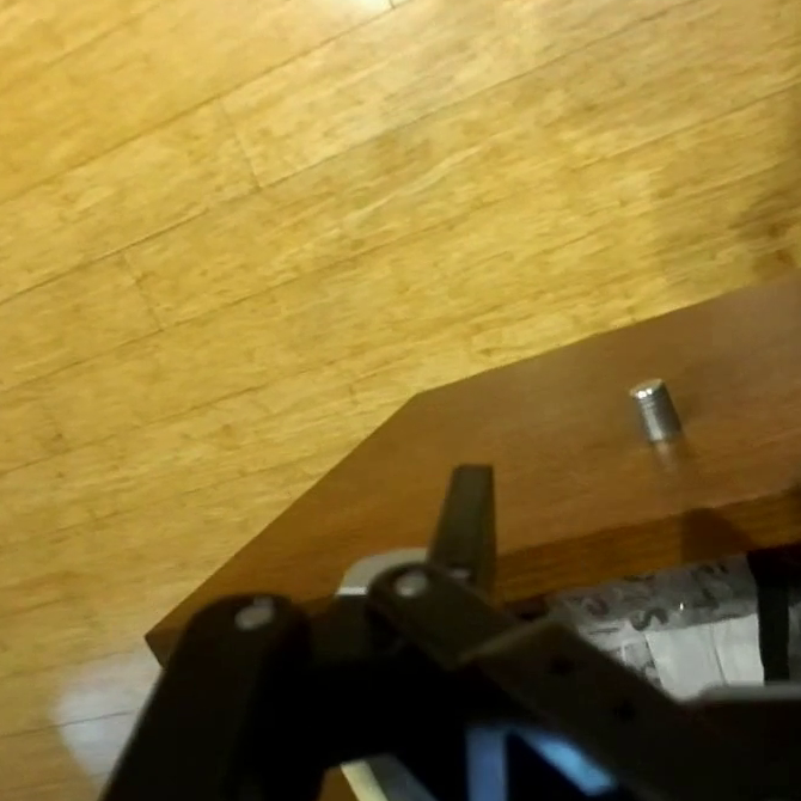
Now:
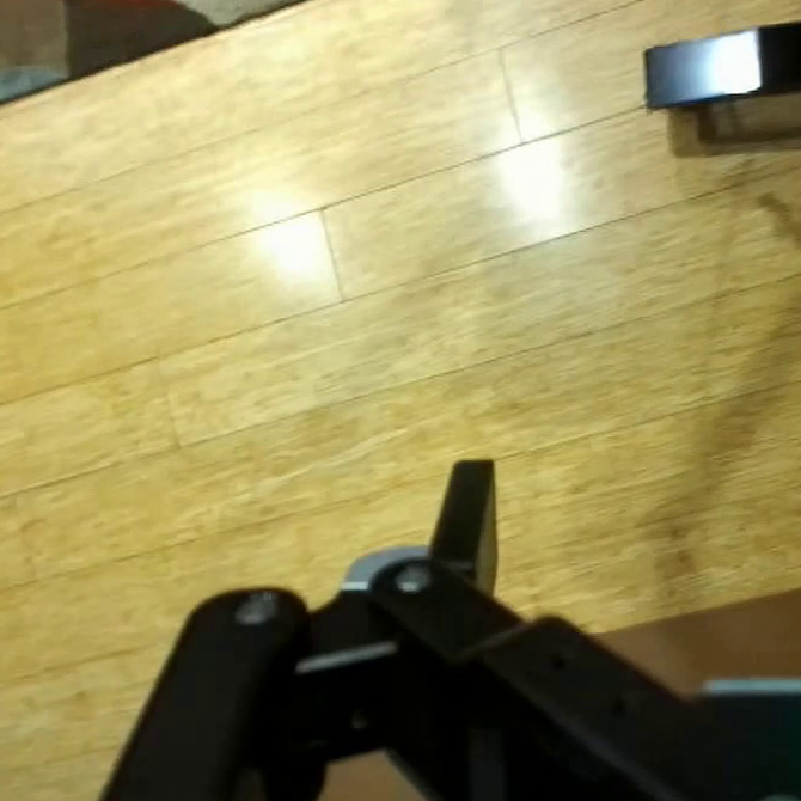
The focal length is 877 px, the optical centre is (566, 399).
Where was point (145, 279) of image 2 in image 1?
[186, 9]
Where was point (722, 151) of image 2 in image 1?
out of view
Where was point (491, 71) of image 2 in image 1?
out of view
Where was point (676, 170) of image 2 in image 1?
out of view
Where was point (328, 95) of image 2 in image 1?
out of view
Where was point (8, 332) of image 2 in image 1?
[71, 86]
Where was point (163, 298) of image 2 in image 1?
[209, 29]
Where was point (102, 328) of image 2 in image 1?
[158, 70]
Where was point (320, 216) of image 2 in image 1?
out of view
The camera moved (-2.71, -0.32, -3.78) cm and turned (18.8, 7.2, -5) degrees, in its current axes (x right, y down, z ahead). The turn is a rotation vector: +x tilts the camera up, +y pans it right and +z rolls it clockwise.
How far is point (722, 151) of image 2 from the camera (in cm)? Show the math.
Match in image 1: out of view, so can't triangulate
Depth by eye ≈ 117.9 cm
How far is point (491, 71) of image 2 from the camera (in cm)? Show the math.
Match in image 1: out of view, so can't triangulate
Depth by eye ≈ 122.5 cm
